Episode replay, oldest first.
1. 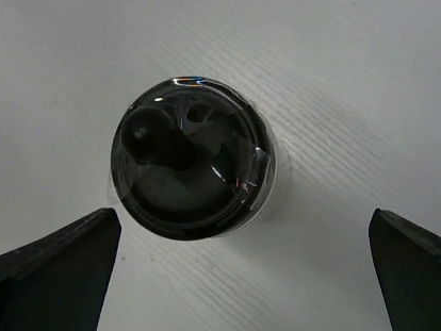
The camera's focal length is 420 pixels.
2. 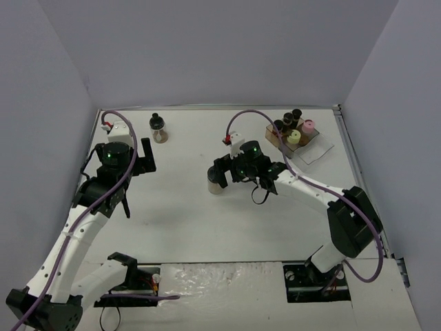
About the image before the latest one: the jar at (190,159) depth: 145 mm
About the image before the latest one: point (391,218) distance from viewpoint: 127 mm
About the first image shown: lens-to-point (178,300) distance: 264 mm
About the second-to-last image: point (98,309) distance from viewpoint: 134 mm
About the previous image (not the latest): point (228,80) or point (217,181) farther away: point (228,80)
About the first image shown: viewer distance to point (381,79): 243 mm
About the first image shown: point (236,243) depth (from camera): 258 mm
